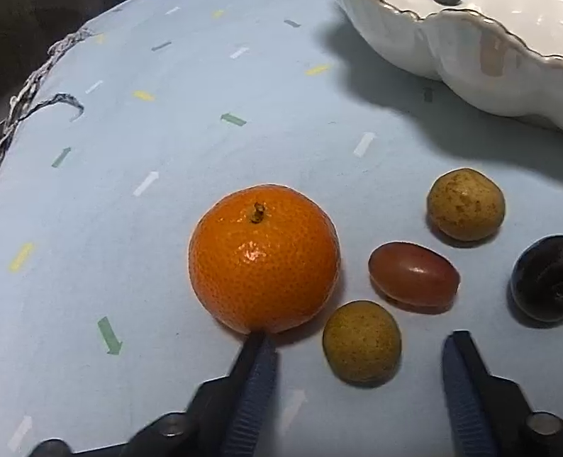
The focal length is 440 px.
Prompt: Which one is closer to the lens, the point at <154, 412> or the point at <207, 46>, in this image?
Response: point at <154, 412>

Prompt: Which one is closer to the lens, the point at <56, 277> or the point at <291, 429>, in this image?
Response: point at <291, 429>

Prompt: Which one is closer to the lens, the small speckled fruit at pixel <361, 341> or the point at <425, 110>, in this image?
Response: small speckled fruit at pixel <361, 341>

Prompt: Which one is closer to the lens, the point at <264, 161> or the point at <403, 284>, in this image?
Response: point at <403, 284>

